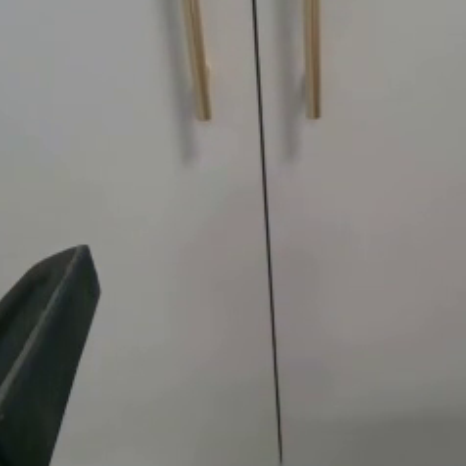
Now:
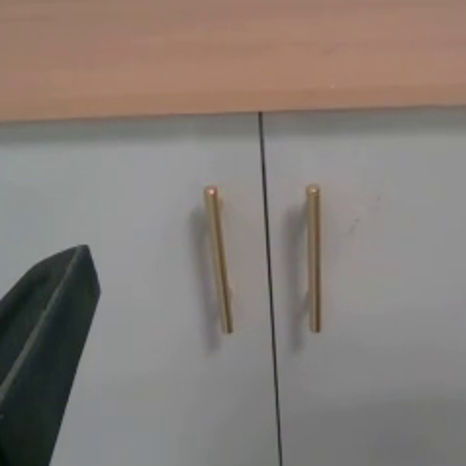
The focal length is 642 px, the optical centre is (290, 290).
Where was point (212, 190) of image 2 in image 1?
out of view
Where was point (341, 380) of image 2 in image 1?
[345, 206]
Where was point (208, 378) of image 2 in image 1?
[184, 202]
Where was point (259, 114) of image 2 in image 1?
out of view
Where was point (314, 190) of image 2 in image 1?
out of view
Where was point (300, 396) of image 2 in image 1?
[295, 229]
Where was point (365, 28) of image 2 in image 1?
out of view
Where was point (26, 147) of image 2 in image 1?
out of view
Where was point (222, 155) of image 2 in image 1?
out of view
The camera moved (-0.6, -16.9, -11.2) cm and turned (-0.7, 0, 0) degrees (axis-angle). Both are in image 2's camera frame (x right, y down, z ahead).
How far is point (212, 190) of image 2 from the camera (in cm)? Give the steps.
In image 1: out of view, so can't triangulate
Depth by eye ~ 48.3 cm
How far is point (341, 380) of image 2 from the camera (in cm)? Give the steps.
In image 1: (345, 206)
Lens distortion: small
Corrected for the turn = (345, 206) rotated by (0.7, 0, 0) degrees = (345, 198)
Disparity in y = 198 - 380 = -182 px
Pixels from centre = 198 - 290 = -92 px
Depth = (focal length * move down - pixels from centre * move ahead) / disparity = (642 * (-16.9) - (-92) * (-11.2)) / (-182) = (-10849.8 - 1030.4) / (-182) = -11880.2 / (-182) = 65.3 cm
